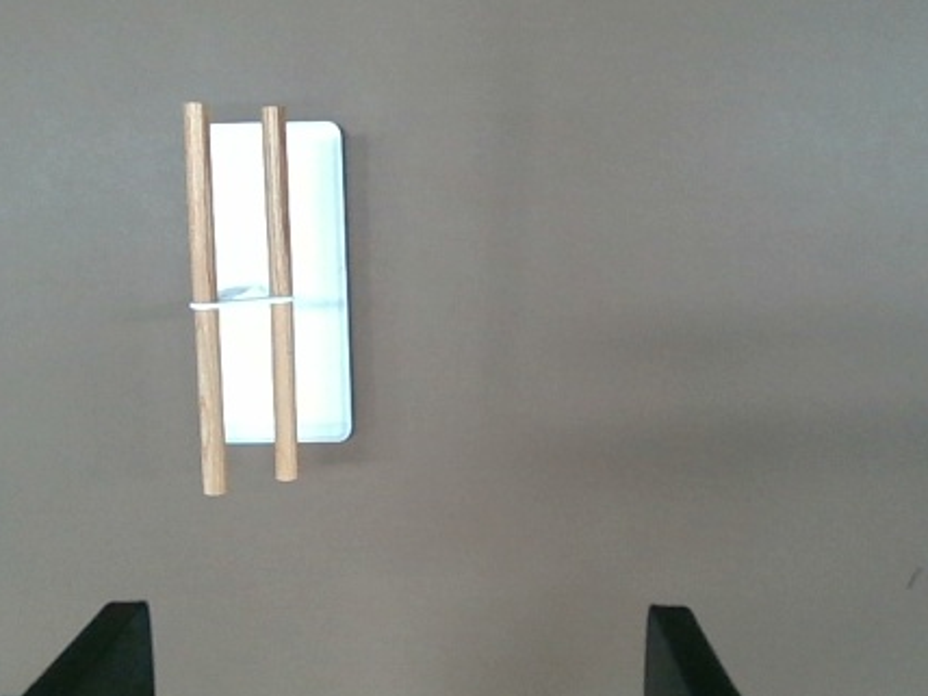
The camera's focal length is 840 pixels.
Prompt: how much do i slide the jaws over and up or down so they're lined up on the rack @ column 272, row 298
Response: Left by 10.8 cm / up by 5.5 cm

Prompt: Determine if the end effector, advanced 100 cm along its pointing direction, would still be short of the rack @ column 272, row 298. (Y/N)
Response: N

